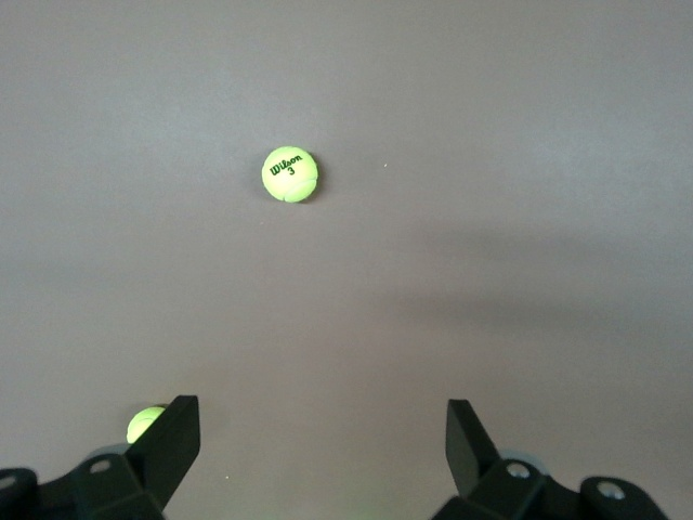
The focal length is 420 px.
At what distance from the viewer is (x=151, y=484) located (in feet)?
0.392

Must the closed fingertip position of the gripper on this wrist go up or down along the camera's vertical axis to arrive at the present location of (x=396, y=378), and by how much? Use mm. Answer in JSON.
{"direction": "down", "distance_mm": 104}

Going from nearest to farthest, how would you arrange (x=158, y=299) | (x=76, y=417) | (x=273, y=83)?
(x=273, y=83) → (x=158, y=299) → (x=76, y=417)

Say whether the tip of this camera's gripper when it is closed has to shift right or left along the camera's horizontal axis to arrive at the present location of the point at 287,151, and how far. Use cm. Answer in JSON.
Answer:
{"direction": "left", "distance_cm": 6.5}

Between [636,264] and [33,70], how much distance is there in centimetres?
84.7

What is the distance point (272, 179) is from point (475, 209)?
0.887ft

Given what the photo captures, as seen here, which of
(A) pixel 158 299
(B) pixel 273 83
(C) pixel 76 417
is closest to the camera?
(B) pixel 273 83

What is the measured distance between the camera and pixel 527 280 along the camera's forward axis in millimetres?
580

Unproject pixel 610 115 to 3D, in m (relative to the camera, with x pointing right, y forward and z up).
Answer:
(0.335, 0.535, 0.192)

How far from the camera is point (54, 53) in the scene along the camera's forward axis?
54.0cm

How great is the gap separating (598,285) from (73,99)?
754mm

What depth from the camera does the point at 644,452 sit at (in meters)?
0.626

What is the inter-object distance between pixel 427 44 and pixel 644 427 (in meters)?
0.627

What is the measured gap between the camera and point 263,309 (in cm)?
59.9

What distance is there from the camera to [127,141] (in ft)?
1.834

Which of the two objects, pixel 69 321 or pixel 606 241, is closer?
pixel 606 241

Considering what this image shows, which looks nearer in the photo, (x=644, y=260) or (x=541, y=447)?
(x=644, y=260)

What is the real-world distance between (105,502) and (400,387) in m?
0.556

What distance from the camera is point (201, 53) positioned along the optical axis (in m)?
0.535

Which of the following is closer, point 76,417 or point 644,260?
point 644,260

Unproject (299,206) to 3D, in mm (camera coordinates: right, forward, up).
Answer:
(-68, 570, 79)

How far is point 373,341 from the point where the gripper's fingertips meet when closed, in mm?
444

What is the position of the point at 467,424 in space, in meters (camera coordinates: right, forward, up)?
(0.037, 0.131, -0.050)

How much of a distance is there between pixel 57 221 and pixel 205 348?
0.271 metres

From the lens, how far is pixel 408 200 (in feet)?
1.849

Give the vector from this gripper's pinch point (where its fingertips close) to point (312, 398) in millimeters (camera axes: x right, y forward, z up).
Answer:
(-46, 460, -136)

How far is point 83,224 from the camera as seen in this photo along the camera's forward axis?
1.913 feet
